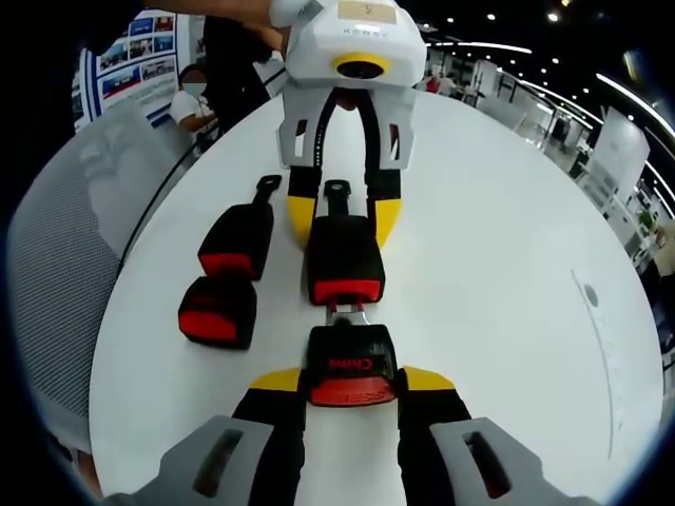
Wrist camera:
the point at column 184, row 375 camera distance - 4 inches
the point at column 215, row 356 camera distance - 5 inches
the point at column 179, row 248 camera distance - 7 inches
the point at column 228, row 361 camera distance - 5 inches
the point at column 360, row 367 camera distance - 4 inches
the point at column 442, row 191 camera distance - 11 inches
